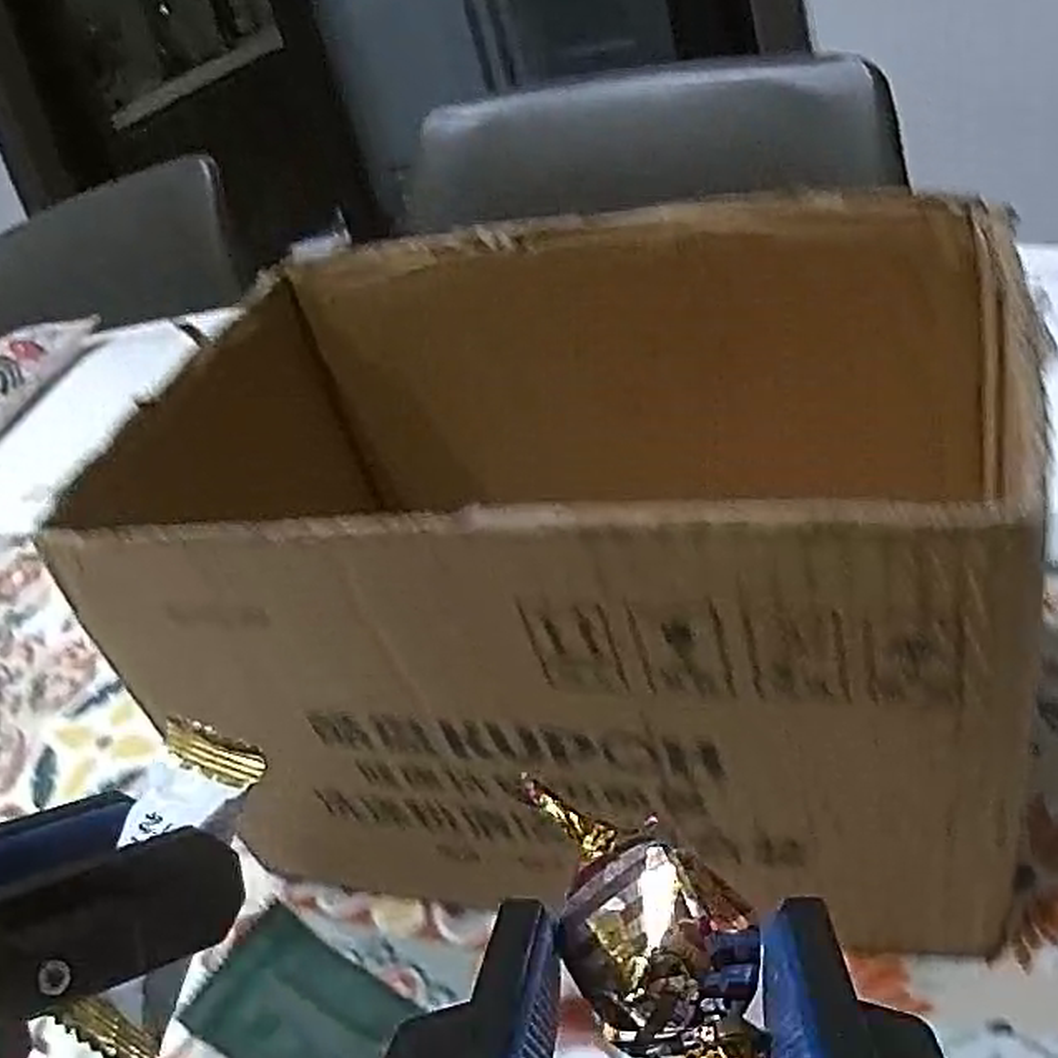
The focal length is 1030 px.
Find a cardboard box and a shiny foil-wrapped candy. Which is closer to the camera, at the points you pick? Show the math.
Cardboard box: at (723, 519), depth ≈ 16.5 cm
Shiny foil-wrapped candy: at (658, 937), depth ≈ 11.2 cm
Depths: 11.2 < 16.5
Closer: shiny foil-wrapped candy
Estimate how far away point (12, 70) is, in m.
1.468
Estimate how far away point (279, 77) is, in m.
2.222
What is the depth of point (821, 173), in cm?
61.1
